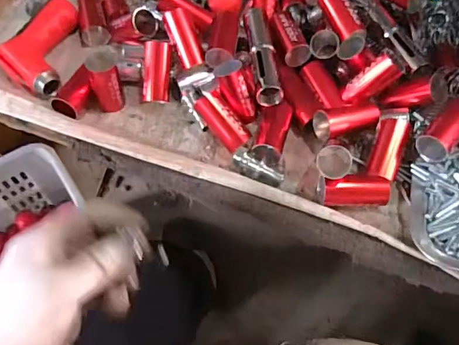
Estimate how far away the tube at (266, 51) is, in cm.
46.1
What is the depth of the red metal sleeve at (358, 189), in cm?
40.3
